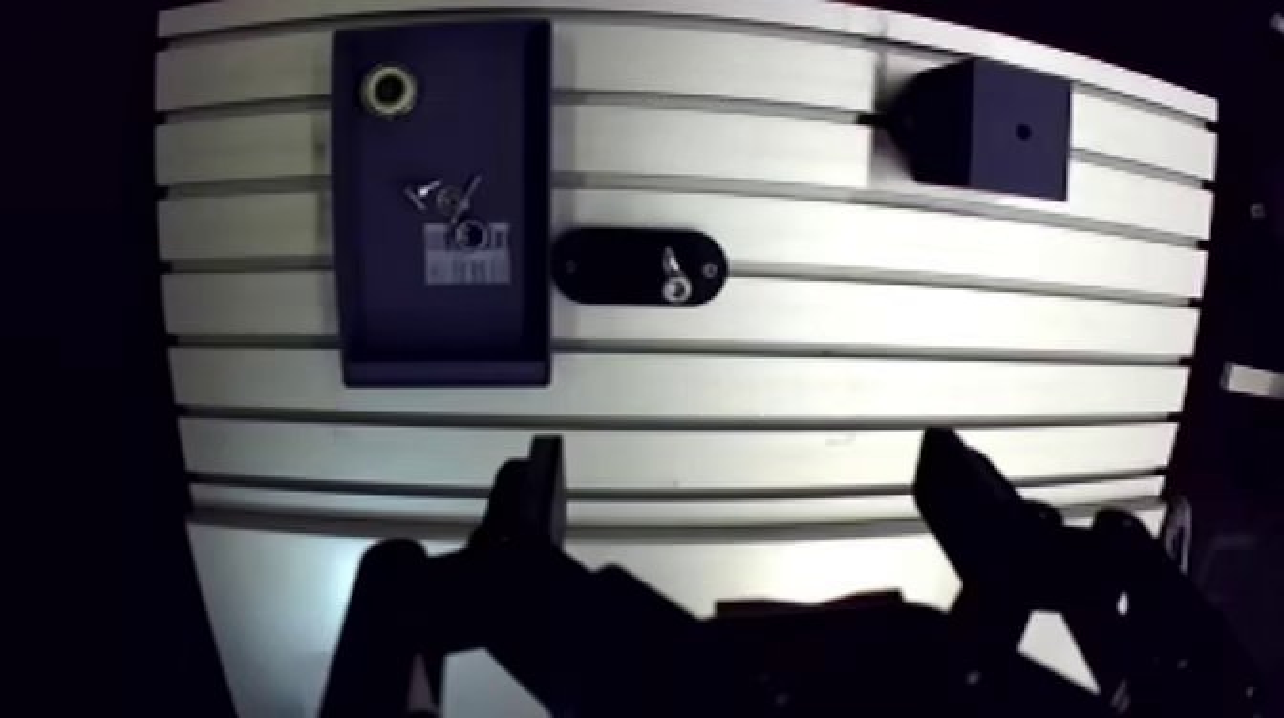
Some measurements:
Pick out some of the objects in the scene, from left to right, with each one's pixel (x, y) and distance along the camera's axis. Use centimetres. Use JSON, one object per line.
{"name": "brass ring", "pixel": [386, 90], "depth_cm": 39.2}
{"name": "dark blue tray", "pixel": [423, 302], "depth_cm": 43.2}
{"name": "metal screw", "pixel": [453, 203], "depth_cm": 41.6}
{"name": "metal screw", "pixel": [470, 233], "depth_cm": 42.0}
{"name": "black oval plate", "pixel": [623, 266], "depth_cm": 42.8}
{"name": "metal screw", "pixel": [675, 289], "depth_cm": 43.0}
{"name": "black box", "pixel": [973, 123], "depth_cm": 35.7}

